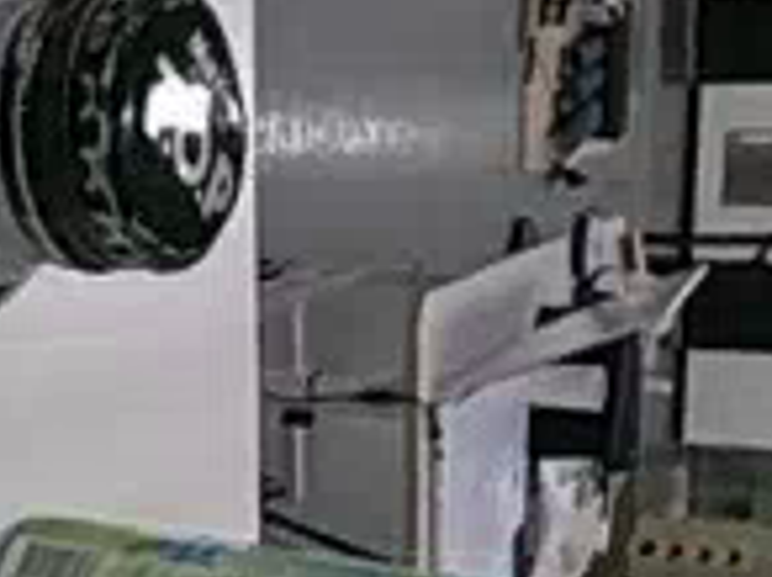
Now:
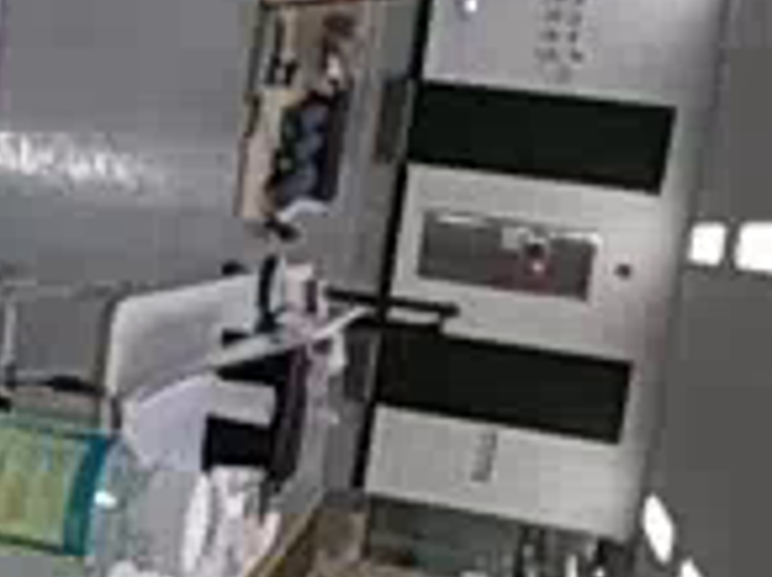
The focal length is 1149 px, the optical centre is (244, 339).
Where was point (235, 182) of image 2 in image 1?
[515, 133]
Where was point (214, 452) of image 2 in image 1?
[541, 447]
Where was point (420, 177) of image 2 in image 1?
[716, 97]
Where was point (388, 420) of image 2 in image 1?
[704, 364]
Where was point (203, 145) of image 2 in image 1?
[478, 99]
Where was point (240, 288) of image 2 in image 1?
[550, 256]
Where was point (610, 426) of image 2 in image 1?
out of view
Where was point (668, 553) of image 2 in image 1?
out of view
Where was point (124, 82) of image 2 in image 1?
[387, 45]
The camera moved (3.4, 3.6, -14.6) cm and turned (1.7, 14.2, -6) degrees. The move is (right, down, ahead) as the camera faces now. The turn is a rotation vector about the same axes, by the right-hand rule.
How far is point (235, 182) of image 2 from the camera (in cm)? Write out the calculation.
Same point in image 1: (515, 133)
Lens distortion: small
With the camera's turn undone = (515, 133) rotated by (-1.7, -14.2, 6) degrees = (243, 187)
Disparity in x = 243 - 235 = 8 px, too small to triangulate
Estimated depth ≈ 474.3 cm
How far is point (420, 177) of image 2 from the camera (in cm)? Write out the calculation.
Same point in image 1: (716, 97)
Lens distortion: small
With the camera's turn undone = (716, 97) rotated by (-1.7, -14.2, 6) degrees = (426, 180)
Disparity in x = 426 - 420 = 6 px, too small to triangulate
Estimated depth ≈ 852.4 cm
